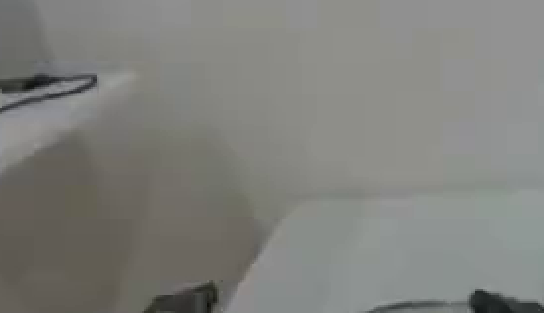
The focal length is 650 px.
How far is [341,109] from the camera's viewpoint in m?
0.78

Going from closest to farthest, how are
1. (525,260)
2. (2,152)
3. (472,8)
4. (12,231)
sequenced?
(2,152) → (525,260) → (472,8) → (12,231)

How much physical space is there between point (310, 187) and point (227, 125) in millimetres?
133

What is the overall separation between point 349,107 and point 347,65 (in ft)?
0.17

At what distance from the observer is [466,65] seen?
701 millimetres

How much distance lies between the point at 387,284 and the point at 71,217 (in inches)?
22.20

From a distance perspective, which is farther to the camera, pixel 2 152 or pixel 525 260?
pixel 525 260

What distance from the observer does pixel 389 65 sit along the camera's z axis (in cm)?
73.3

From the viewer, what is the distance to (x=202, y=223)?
917 millimetres

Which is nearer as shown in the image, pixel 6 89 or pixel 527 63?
pixel 527 63

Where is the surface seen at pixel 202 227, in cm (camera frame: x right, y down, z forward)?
(-9.6, 9.8, 92.0)

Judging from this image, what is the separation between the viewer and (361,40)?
732 mm

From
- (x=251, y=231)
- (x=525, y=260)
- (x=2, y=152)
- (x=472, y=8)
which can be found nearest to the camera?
(x=2, y=152)

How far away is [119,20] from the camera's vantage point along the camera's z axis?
2.742ft

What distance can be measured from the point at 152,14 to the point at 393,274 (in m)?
0.44

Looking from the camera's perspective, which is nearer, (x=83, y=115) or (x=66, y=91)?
(x=83, y=115)

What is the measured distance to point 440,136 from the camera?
2.439ft

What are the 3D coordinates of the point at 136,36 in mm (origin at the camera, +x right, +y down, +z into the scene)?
(-170, -154, 835)

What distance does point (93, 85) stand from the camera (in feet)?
2.32

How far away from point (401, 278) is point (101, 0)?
0.51 metres

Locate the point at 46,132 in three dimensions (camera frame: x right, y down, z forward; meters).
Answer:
(-0.196, -0.021, 0.579)

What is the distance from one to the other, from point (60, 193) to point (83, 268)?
0.13m

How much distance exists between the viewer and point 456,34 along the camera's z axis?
2.268 feet
